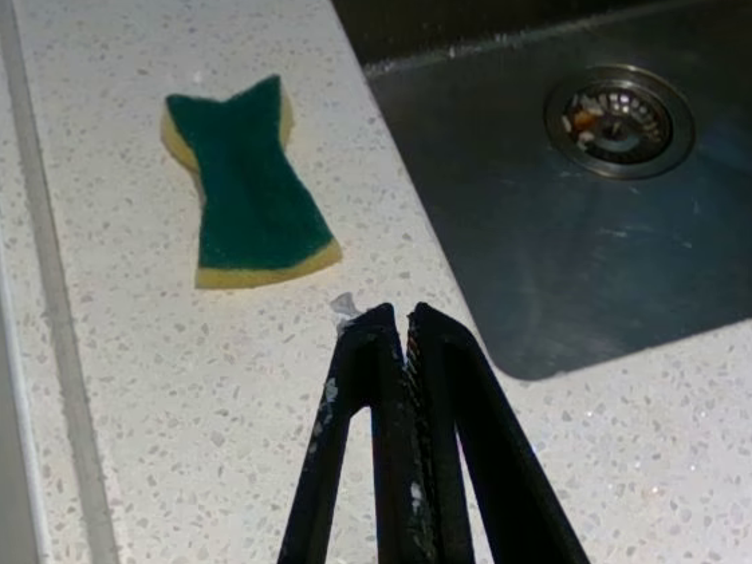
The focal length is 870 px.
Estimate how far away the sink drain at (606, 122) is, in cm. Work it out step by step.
True size ≈ 11.8 cm
Edges: (544, 122), (692, 122)
Apparent size = 692 − 544 = 148 px
Distance from the camera = focal length × true size ÷ apparent size = 870 × 11.8 ÷ 148 = 69.4 cm
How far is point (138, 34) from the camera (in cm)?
43.2
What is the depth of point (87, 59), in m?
0.422
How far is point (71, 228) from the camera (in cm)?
37.6
